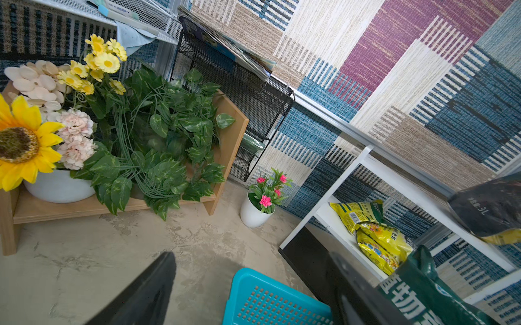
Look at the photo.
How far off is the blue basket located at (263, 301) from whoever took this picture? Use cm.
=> About 33.7 centimetres from the camera.
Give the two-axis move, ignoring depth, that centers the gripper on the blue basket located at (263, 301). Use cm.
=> The move is 2.1 centimetres to the right and 28.8 centimetres down.
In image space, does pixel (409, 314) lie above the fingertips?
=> No.
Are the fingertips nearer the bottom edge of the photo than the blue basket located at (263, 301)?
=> No.
